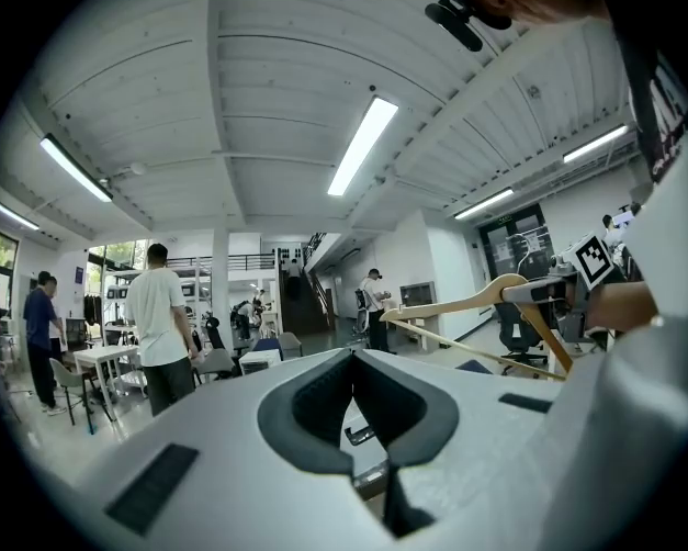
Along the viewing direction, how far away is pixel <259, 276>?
About 5.56 meters.
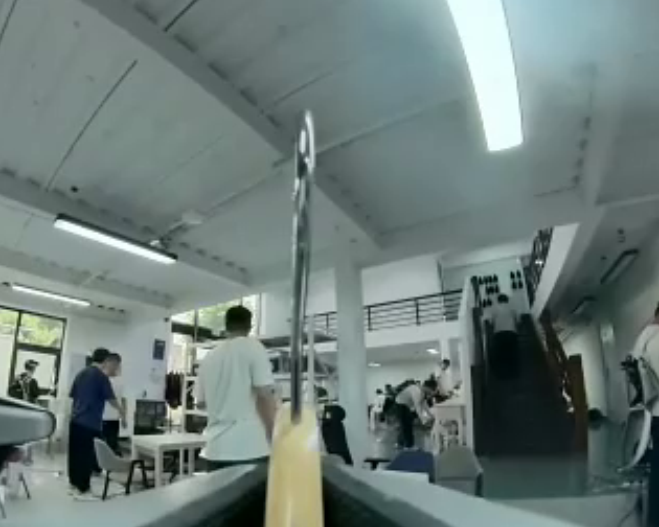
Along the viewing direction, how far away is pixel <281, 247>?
About 3.50 meters.
